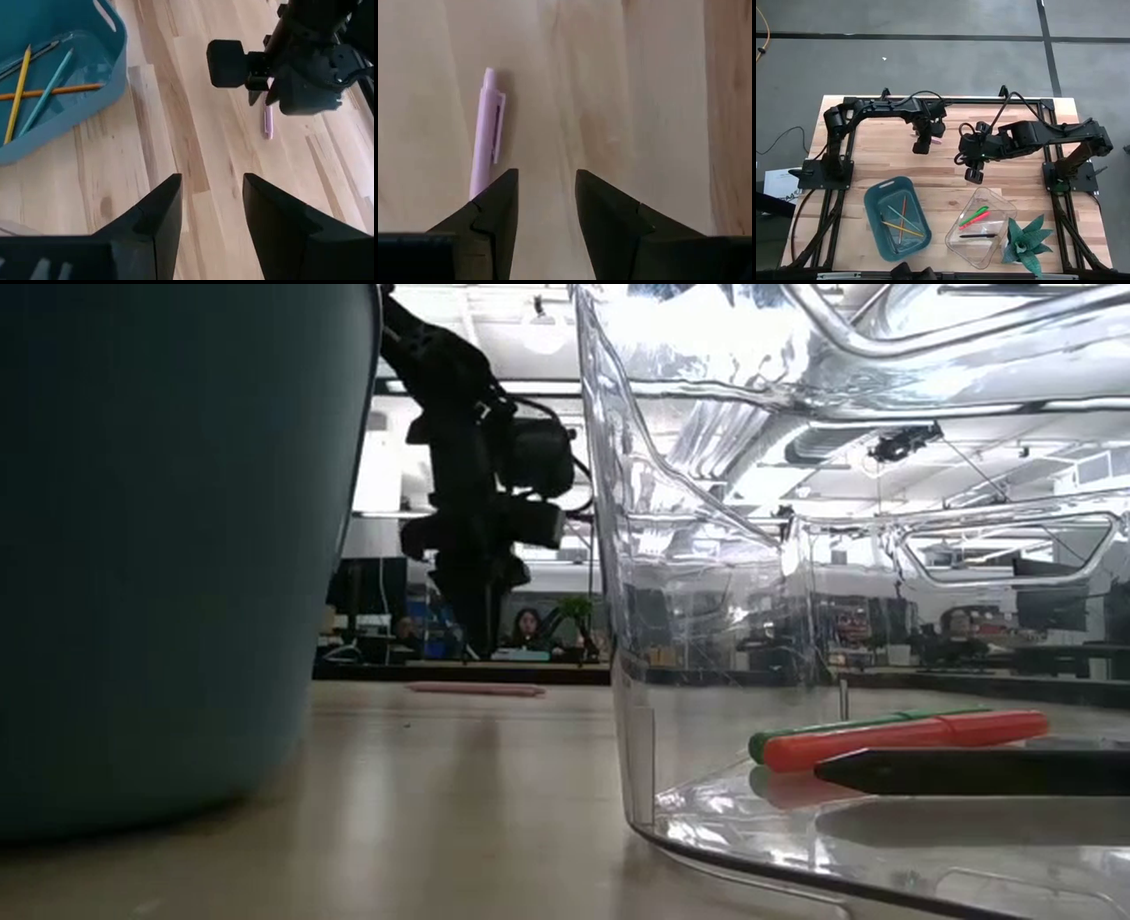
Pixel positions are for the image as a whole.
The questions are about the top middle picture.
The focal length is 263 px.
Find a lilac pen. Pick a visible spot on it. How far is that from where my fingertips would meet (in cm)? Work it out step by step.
Where the fingertips would meet: pixel (551, 182), depth ~ 11.0 cm
Lilac pen: pixel (486, 135), depth ~ 13.6 cm
Forward = object depth - fingertip depth = 13.6 - 11.0 = 2.6 cm
Right of the fingertips ~ -3.2 cm
Down from the fingertips ~ -2.0 cm
Distance = sqrt(forward**2 + right**2 + down**2) = sqrt(2.6**2 + (-3.2)**2 + (-2.0)**2) = 4.6 cm
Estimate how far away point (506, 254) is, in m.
0.075
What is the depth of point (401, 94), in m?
0.134
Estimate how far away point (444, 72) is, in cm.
13.4
